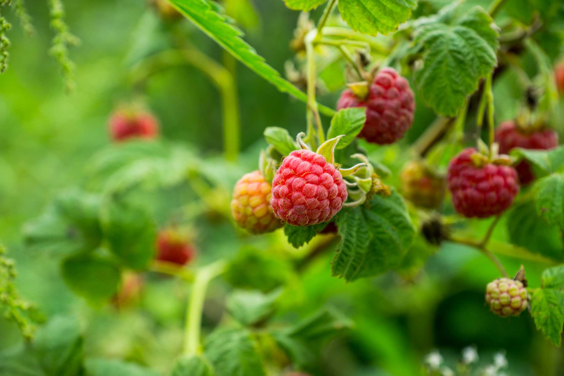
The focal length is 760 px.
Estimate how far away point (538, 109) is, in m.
0.226
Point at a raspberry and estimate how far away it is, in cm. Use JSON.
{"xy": [384, 107], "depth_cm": 18.6}
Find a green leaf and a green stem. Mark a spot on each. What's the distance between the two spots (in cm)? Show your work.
Green leaf: at (455, 57), depth ≈ 18.7 cm
Green stem: at (312, 91), depth ≈ 18.4 cm
Gap in the image plane ≈ 3.6 cm
Depth gap = 18.7 - 18.4 = 0.3 cm
Distance = sqrt(gap in the image plane^2 + depth gap^2) = sqrt(3.6^2 + 0.3^2) = 3.6 cm
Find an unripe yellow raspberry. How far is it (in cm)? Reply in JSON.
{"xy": [254, 204], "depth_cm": 18.3}
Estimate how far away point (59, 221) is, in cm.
25.8
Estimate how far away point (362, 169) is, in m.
0.181
